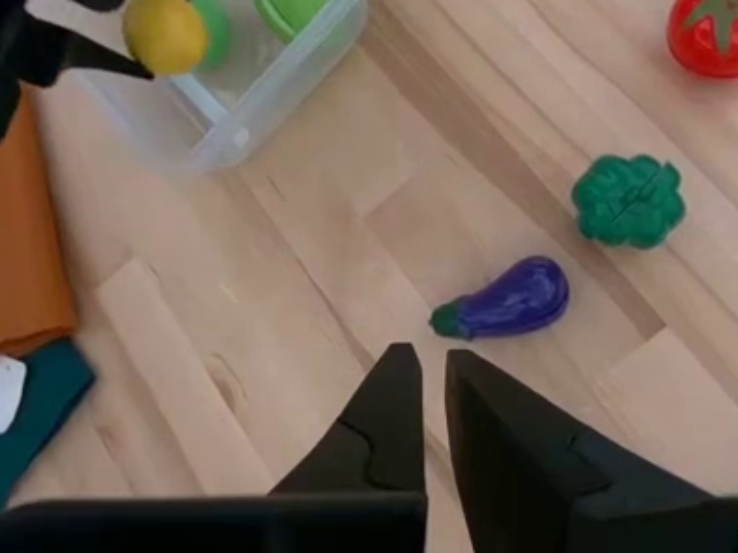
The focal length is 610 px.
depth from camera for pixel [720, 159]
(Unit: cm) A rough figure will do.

about 31 centimeters

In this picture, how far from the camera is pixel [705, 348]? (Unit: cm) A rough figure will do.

about 30 centimeters

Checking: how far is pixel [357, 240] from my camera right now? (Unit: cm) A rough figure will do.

about 36 centimeters

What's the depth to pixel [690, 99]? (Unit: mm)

about 319 millimeters

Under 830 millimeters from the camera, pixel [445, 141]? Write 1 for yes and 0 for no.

1

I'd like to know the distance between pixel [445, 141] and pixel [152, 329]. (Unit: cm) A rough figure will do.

about 22 centimeters

